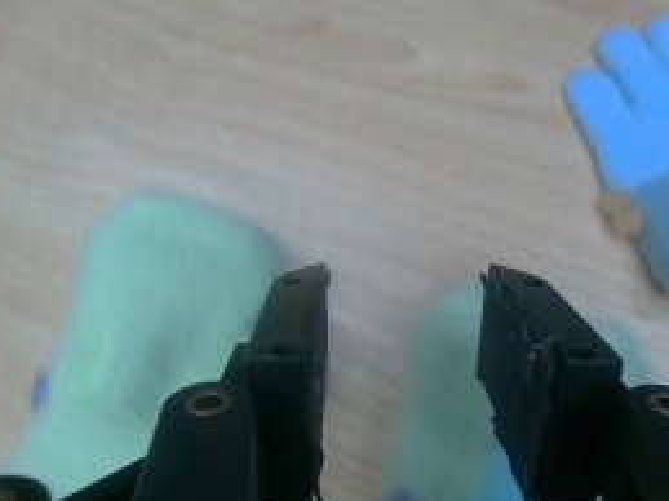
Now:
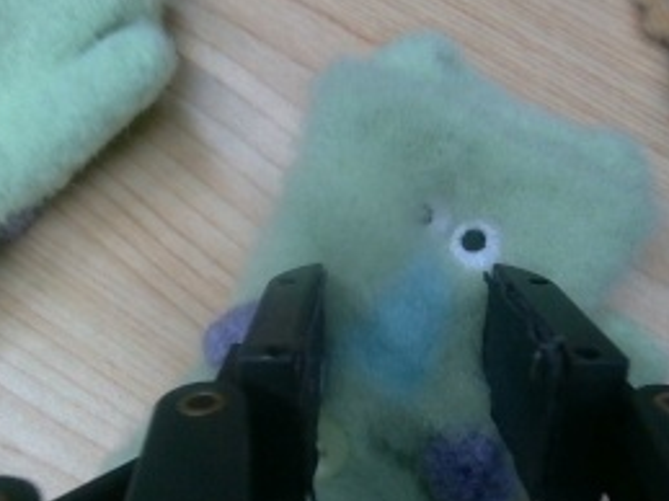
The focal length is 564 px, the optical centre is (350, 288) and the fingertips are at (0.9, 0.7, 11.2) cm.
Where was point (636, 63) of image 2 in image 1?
[612, 256]
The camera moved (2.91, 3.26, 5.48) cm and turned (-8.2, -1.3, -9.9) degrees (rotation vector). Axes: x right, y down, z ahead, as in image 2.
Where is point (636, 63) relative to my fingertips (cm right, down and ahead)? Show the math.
In image 1: (612, 256)
Lens distortion: small
With the camera's turn undone = (612, 256) rotated by (8.2, 1.3, 9.9) degrees = (640, 222)
Parallax in y = 222 − 63 = 159 px
Pixels from centre = 222 − 288 = -66 px
Depth = (focal length × move down − pixels from centre × move ahead) / parallax = (564 × 3.26 − (-66) × 5.48) / 159 = (1838.64 − (-361.68)) / 159 = 2200.32 / 159 = 13.8 cm
Right of the camera = (x − centre x) × depth / focal length = (636 − 350) × 13.8 / 564 = 7.0 cm
Down from the camera = (y − centre y) × depth / focal length = (63 − 288) × 13.8 / 564 = -5.5 cm
Offset = (right, down, depth) − fingertips = (7.0, -5.5, 13.8) − (0.9, 0.7, 11.2) = (6.1, -6.2, 2.6) cm
Between the fingers? no
